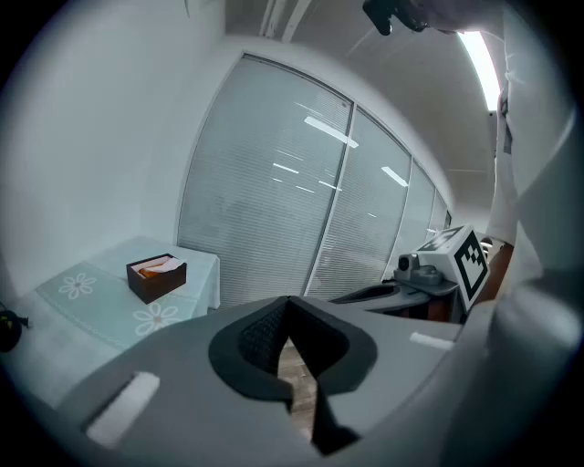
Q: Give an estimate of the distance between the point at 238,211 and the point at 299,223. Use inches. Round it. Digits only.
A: 18
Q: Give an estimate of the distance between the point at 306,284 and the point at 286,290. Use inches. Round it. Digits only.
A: 7
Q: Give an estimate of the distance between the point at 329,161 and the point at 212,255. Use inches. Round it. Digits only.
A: 44
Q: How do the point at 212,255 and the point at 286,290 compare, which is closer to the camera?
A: point at 212,255
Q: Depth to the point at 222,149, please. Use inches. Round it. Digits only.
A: 30
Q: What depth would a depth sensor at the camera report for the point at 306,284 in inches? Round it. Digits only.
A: 46
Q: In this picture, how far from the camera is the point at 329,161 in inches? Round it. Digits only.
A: 41
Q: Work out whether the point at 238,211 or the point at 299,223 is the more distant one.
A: point at 299,223
